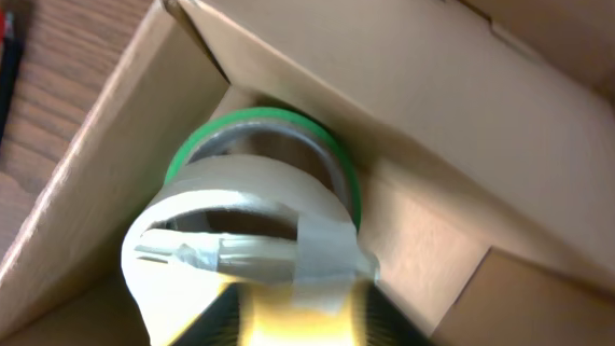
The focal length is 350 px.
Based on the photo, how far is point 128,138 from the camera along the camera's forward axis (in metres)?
0.123

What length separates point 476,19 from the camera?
0.612 feet

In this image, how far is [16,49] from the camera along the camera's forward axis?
19.7cm

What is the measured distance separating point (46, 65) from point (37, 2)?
0.119 feet

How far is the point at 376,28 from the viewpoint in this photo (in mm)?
137

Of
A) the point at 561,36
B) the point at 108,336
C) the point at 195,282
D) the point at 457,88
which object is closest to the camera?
the point at 195,282

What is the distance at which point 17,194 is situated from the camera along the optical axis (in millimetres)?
201

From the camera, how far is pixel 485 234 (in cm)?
18.0

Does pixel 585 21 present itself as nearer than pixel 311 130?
No

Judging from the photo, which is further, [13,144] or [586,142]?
[13,144]

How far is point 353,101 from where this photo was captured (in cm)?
10.8

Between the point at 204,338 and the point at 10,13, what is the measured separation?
0.783ft

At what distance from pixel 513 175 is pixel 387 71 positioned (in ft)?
0.181

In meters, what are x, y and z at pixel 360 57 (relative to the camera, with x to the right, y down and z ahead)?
(0.018, -0.040, 0.121)

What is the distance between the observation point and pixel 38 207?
0.330ft

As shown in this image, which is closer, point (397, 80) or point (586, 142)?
point (397, 80)

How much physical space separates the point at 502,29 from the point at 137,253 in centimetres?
20.6

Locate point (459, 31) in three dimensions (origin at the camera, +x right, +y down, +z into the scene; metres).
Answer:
(0.073, -0.068, 0.168)

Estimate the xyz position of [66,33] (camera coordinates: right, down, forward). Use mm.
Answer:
(-141, -81, 200)

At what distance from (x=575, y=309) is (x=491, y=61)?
11.1cm

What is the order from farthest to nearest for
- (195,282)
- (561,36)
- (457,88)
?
(561,36) → (457,88) → (195,282)

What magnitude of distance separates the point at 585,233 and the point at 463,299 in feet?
0.344

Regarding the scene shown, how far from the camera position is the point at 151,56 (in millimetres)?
108
